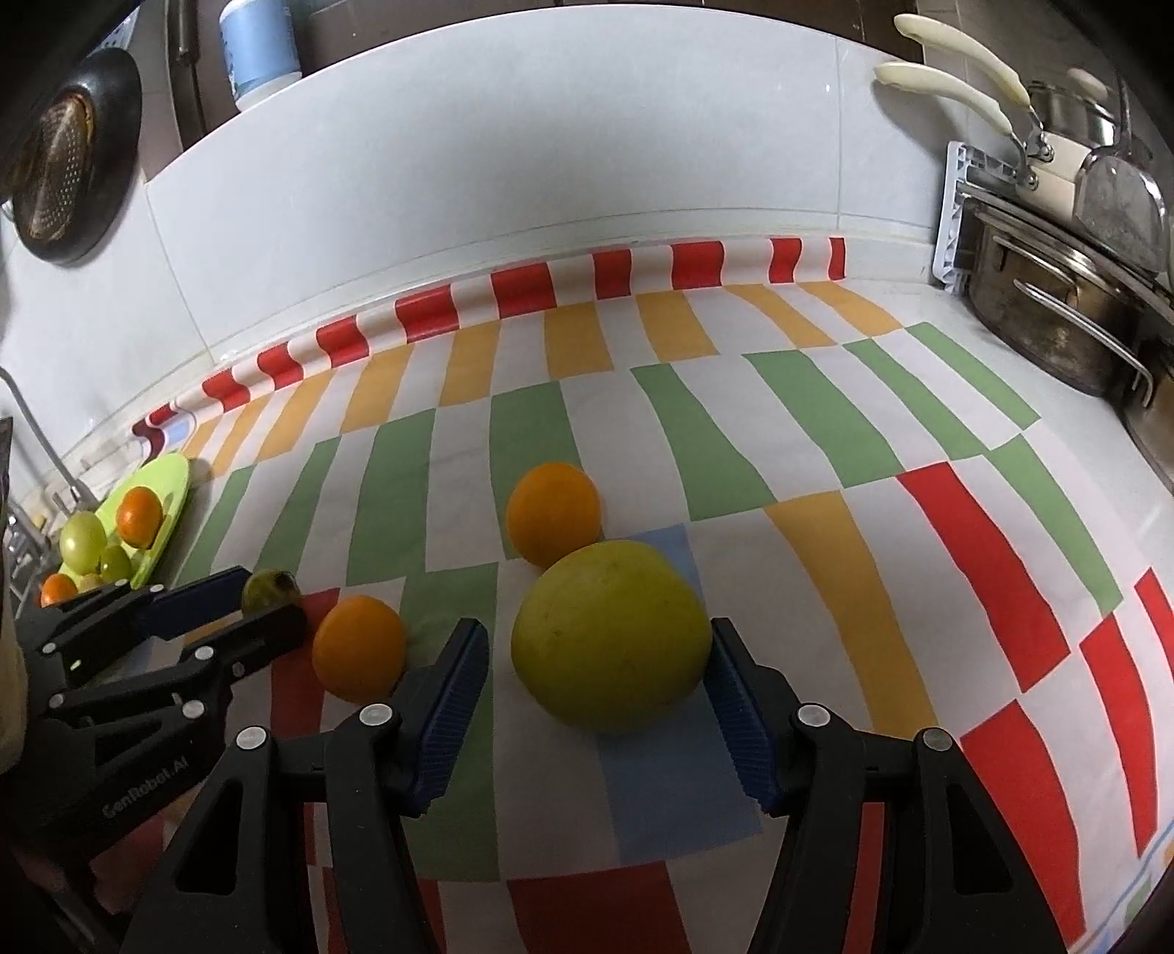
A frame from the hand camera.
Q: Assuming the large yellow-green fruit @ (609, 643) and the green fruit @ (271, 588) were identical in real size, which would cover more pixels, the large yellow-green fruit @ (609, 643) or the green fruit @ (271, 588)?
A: the large yellow-green fruit
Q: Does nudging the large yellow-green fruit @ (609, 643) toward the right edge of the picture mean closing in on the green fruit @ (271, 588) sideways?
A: no
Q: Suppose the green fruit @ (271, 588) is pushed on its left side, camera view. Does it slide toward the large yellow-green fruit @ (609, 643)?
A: yes
